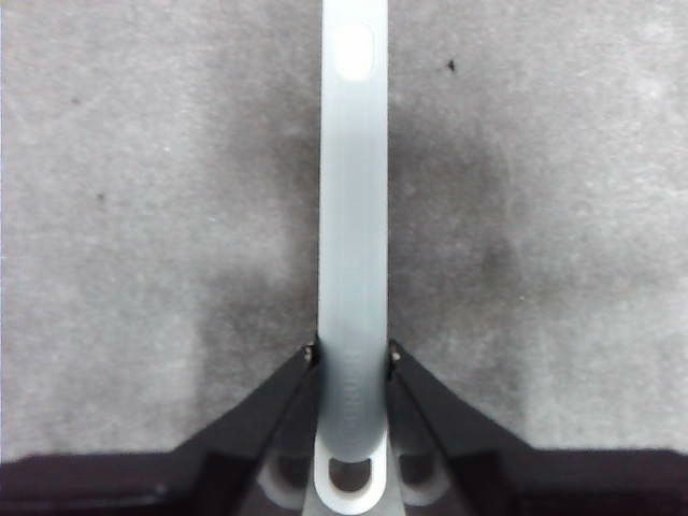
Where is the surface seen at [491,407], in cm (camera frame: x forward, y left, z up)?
(14.0, -4.0, -4.3)

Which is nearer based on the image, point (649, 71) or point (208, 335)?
point (208, 335)

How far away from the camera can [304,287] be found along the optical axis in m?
0.145

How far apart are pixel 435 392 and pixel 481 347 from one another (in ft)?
0.158

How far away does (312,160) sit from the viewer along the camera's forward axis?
0.153 m

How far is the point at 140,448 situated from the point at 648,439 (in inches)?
5.61

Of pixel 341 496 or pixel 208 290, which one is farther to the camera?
pixel 208 290

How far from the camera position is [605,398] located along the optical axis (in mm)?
141

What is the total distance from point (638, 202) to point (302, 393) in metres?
0.121

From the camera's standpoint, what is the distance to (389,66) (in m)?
0.161

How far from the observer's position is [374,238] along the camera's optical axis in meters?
0.121

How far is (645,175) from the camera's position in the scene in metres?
0.156

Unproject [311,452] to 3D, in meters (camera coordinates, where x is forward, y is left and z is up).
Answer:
(0.121, 0.010, -0.048)

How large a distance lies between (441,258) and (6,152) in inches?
5.42

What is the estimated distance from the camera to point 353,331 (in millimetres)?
119

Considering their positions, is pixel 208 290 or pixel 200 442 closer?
pixel 200 442

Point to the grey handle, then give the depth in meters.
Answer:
[353, 215], 0.120 meters

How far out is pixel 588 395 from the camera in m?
0.141
